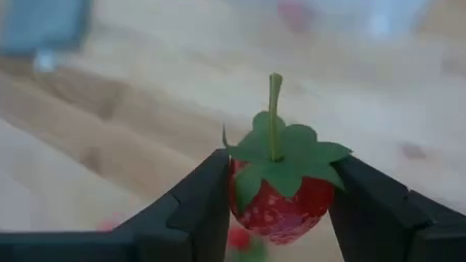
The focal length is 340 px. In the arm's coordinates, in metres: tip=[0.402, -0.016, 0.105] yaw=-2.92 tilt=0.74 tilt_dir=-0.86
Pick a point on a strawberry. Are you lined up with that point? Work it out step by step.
Strawberry: pixel (279, 186)
Where the gripper would land if lowered vertically: (278, 160)
Error right in the image: about 0.006 m
Error up in the image: about -0.009 m
Image right, in the arm's axes = (cos(yaw), sin(yaw)) = (cos(-2.92), sin(-2.92)) = (-0.976, -0.220)
Image up, in the arm's axes = (-sin(yaw), cos(yaw)) = (0.220, -0.976)
Move = error right * image right + error up * image up = 0.006 * (-0.976, -0.220) + (-0.009) * (0.220, -0.976) = (-0.008, 0.007) m
Target = tip + move = (0.402, -0.016) + (-0.008, 0.007) = (0.394, -0.009) m
Length of the move = sqrt((-0.008)^2 + 0.007^2) = 0.011 m
Lined up (within 0.02 m)? 0.011 < 0.02, so yes
